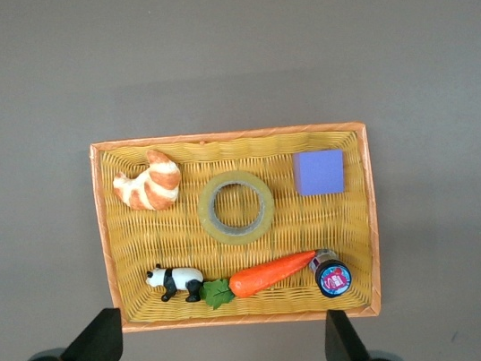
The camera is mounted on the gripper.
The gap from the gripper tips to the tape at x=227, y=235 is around 356 millimetres.
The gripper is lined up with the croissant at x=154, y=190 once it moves 124 millimetres left and 45 millimetres up.
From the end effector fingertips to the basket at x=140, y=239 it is 430 millimetres.
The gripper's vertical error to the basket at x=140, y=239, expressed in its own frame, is 38 millimetres down.
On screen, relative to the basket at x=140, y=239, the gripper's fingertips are lower.
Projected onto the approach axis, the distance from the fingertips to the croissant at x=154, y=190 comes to 350 millimetres.
